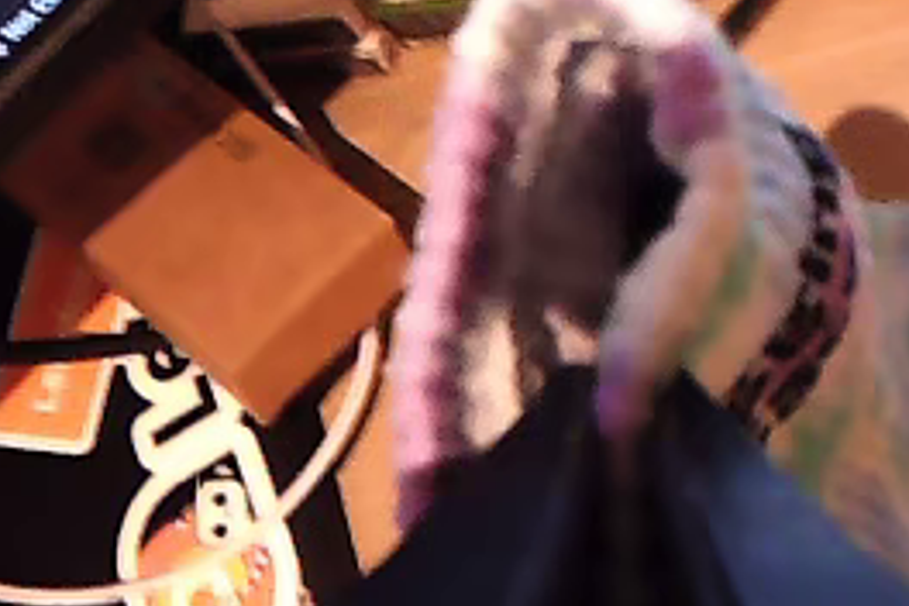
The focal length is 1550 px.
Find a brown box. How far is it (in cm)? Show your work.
Position in the image: (242, 246)
Edge pixels: (137, 305), (285, 137)
Apparent size = √((285 - 137)² + (305 - 137)²) = 224 px
True size ≈ 5.3 cm
Depth = focal length × true size / apparent size = 1550 × 5.3 / 224 = 36.7 cm
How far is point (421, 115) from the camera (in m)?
0.433
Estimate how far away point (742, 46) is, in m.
0.411
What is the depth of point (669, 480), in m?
0.108
